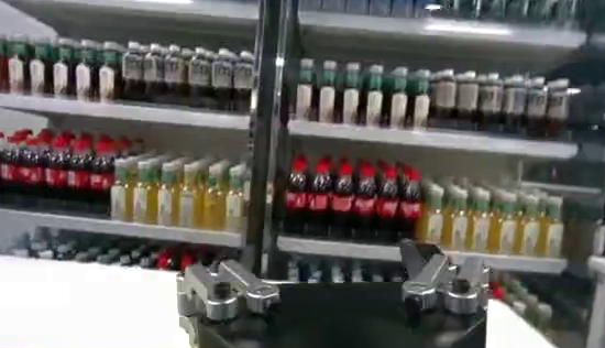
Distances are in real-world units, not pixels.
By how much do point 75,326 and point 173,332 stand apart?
114mm

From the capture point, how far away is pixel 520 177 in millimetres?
1386

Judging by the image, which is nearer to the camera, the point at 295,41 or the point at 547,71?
the point at 295,41

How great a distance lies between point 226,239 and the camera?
1.12 metres

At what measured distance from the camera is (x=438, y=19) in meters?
1.14

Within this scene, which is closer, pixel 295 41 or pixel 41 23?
pixel 295 41

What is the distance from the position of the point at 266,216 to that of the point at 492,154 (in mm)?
940

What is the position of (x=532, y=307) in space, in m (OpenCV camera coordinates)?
(0.727, 0.421, 1.101)

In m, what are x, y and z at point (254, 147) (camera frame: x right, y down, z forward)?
(-0.131, -0.074, 1.018)

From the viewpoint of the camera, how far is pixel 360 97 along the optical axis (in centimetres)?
114.6

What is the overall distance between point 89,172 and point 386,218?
0.94 metres

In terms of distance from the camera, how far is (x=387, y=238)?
1.13 m

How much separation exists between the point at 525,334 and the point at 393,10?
998 millimetres

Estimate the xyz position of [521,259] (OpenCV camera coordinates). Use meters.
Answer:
(0.660, 0.256, 1.055)

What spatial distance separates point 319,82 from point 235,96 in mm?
270

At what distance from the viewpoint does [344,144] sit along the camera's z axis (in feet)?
4.55

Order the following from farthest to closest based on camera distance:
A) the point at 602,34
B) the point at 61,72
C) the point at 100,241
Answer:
1. the point at 100,241
2. the point at 61,72
3. the point at 602,34

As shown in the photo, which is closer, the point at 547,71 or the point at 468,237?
the point at 468,237

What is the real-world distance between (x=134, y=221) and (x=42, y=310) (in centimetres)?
71.5

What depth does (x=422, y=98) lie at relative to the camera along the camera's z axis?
1.11m

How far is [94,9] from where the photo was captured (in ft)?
4.00

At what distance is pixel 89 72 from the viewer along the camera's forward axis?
1174mm

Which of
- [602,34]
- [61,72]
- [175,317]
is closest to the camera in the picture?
[175,317]
